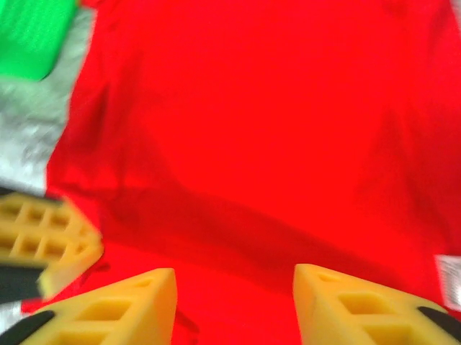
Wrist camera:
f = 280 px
Operator: If the photo were flipped horizontally, which side would the small white tag at (449,265) be on, right or left? Answer in JSON.
Robot: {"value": "left"}
Operator: Suppose the planner mirrors the frame horizontally. Which side, right or left, holds the small white tag at (449,265)? Answer in JSON.
Robot: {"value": "left"}
